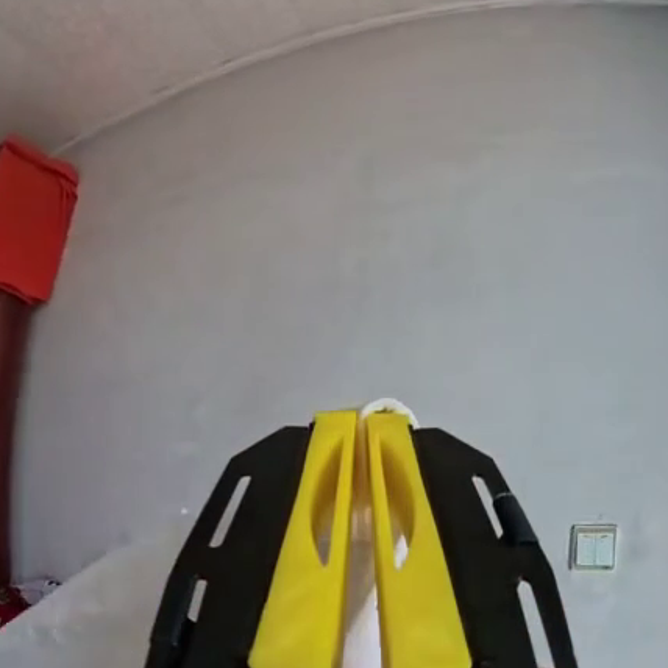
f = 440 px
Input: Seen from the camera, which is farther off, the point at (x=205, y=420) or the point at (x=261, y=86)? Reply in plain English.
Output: It's the point at (x=261, y=86).
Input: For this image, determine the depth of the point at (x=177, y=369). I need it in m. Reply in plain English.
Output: About 1.29 m from the camera.
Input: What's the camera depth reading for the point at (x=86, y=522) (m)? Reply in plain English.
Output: The camera is 1.29 m from the point at (x=86, y=522).
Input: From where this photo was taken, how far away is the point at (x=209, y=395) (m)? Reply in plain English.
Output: The point at (x=209, y=395) sits about 1.23 m away.
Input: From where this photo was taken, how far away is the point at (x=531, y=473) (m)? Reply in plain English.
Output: About 0.89 m from the camera.
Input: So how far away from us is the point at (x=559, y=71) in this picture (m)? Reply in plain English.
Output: It's about 1.15 m away.
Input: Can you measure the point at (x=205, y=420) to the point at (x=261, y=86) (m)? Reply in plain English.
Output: 1.22 m or so.
